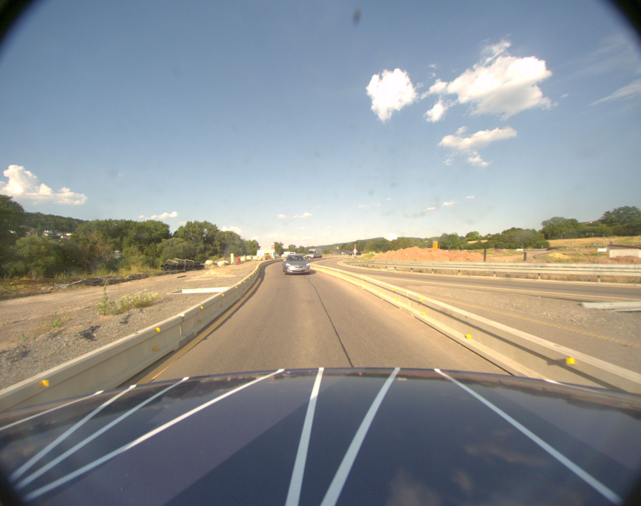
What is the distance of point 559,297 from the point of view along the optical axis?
7767 millimetres

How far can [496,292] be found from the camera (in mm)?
8634

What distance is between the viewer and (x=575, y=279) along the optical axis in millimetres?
13161

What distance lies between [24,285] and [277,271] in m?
14.3

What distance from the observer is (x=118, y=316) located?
6.58 meters

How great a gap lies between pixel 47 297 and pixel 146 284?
4804 millimetres

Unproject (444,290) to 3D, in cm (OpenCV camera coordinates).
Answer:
(507, 144, 930)

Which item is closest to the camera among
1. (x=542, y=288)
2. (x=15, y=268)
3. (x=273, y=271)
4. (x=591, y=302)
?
(x=591, y=302)

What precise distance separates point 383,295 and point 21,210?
127904 mm

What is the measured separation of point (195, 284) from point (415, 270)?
1744 cm

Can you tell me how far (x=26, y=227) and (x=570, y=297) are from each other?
431 feet

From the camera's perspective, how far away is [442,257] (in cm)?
4903

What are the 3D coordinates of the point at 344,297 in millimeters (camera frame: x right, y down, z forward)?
(835, 1527, 8223)

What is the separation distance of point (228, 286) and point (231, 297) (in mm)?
4925

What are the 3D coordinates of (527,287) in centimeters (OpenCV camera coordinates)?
(947, 147, 1037)

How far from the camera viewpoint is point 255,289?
10538 millimetres

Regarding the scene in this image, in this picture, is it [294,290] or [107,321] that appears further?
[294,290]

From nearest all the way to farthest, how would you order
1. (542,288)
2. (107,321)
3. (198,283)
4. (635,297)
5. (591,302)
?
(107,321)
(591,302)
(635,297)
(542,288)
(198,283)

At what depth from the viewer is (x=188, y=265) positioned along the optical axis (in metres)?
27.4

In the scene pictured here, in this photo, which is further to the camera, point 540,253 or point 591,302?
point 540,253

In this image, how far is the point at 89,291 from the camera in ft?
42.1

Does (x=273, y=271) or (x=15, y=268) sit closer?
(x=273, y=271)

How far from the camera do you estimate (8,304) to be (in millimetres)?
9774
